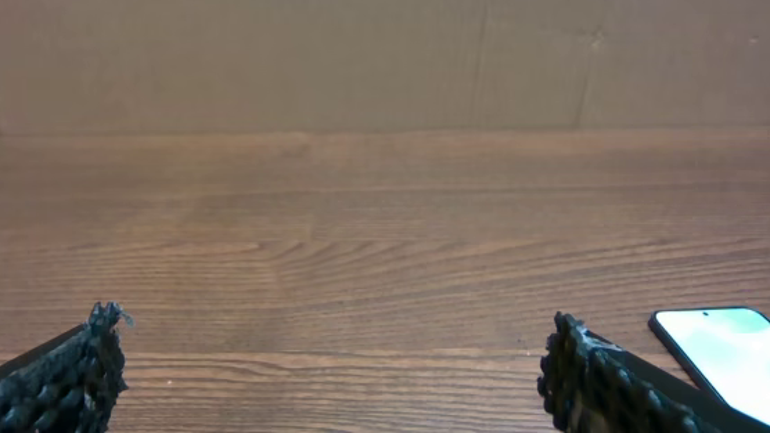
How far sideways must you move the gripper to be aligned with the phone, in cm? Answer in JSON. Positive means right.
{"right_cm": 25.0}

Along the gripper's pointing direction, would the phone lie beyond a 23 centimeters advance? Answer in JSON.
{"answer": false}

